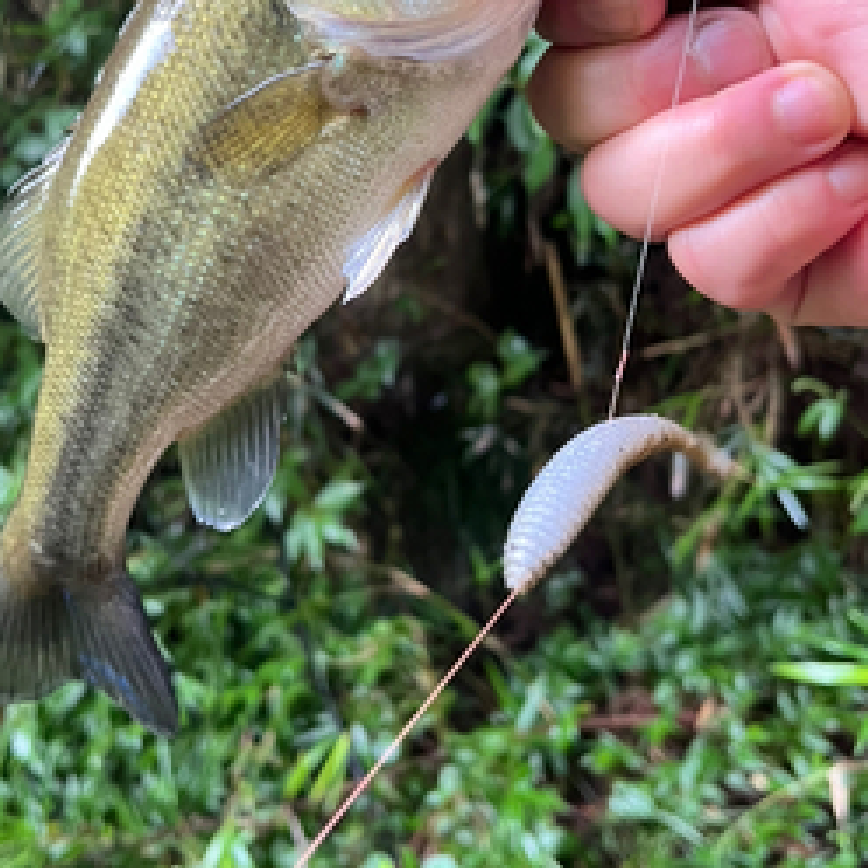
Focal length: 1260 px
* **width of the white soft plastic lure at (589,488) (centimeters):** 1.2
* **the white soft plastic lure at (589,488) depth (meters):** 0.236
